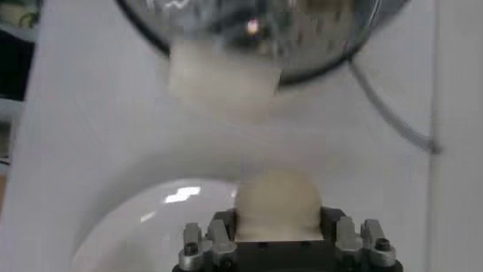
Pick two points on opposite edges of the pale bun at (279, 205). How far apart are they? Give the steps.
True span ≈ 6.6 cm
Endpoints: (235, 205), (320, 205)
Span in pixels = 320 - 235 = 85 px
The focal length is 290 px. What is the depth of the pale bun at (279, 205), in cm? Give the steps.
Depth = focal length × true span / span in pixels = 290 × 6.6 / 85 = 22.5 cm
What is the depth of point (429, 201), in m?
0.464
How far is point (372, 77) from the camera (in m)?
0.470
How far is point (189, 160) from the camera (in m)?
0.405
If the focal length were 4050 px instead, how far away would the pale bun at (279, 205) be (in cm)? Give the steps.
Depth = focal length × true span / span in pixels = 4050 × 6.6 / 85 = 314.5 cm
